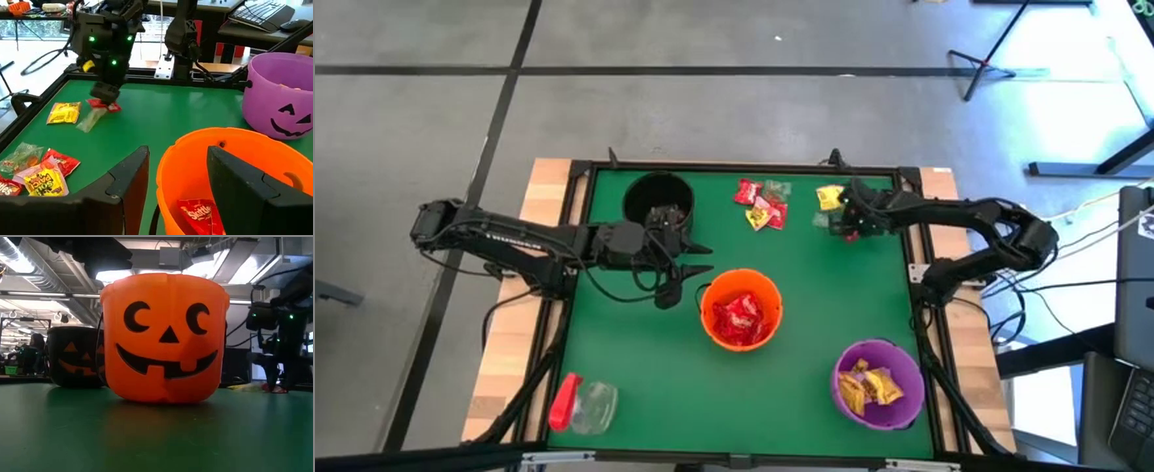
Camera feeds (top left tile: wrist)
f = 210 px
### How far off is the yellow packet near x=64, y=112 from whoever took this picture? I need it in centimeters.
Roughly 51.4 centimeters

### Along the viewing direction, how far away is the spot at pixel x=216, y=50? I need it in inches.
Roughly 37.9 inches

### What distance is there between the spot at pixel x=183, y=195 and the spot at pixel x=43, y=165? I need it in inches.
Roughly 9.7 inches

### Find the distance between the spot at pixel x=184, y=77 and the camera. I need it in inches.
Roughly 24.5 inches

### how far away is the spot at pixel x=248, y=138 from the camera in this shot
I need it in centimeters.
Roughly 27.7 centimeters

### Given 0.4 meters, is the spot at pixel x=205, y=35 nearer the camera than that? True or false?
False

